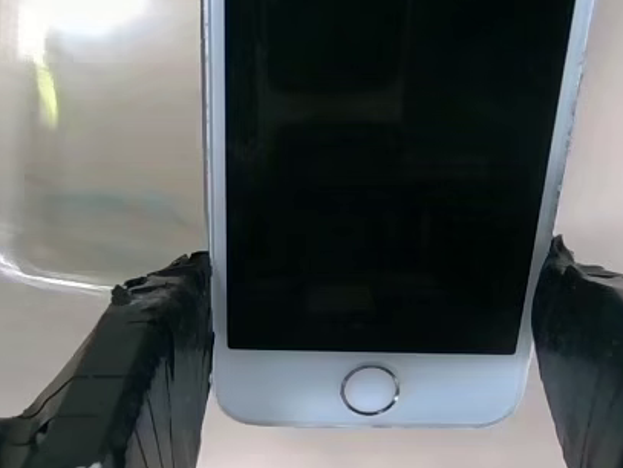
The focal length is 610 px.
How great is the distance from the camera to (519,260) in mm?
89

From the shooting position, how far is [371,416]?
99mm

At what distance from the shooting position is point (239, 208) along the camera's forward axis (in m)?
0.087

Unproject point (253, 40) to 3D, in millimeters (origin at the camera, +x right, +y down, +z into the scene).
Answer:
(-8, -25, 79)

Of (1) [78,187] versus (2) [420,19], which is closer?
(2) [420,19]

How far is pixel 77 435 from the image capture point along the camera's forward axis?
0.195 ft

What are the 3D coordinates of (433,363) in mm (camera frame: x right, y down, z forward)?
(19, 20, 95)

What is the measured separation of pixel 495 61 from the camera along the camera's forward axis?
0.079 meters

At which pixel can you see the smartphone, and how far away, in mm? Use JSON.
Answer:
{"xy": [397, 97], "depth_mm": 81}

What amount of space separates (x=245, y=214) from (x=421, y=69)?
0.031m

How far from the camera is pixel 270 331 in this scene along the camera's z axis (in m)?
0.094

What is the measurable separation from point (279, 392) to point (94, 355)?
3.8cm

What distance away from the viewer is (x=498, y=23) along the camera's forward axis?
77mm

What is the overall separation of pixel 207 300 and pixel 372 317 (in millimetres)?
25

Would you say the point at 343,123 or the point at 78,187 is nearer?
the point at 343,123

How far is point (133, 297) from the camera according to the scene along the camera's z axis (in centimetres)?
7.9

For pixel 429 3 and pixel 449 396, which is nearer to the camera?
pixel 429 3

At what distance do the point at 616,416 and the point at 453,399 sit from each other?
3.1cm
